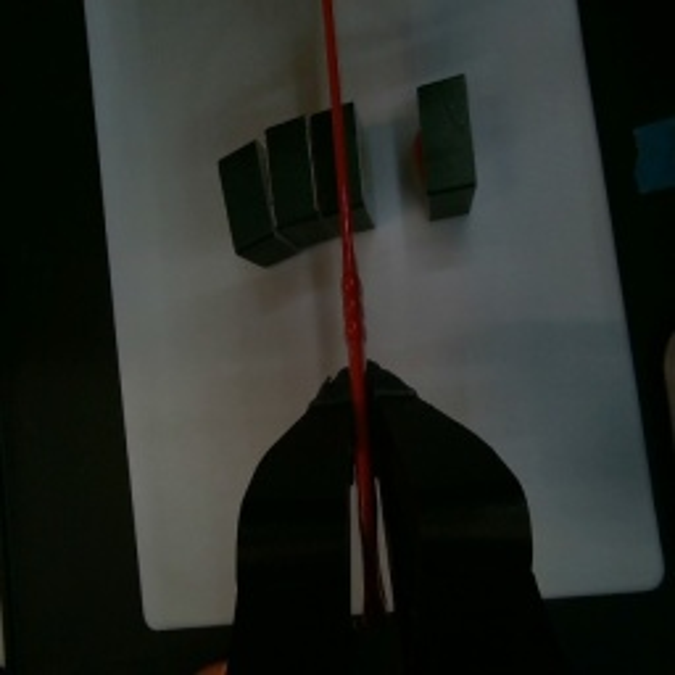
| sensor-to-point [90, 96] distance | 277 millimeters |
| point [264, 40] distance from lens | 244 millimeters |
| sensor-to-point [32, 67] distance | 289 millimeters |
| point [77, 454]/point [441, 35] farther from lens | Point [77, 454] |
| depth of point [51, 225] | 283 millimeters |
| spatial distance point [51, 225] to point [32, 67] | 87 millimeters |
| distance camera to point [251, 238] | 189 millimeters |
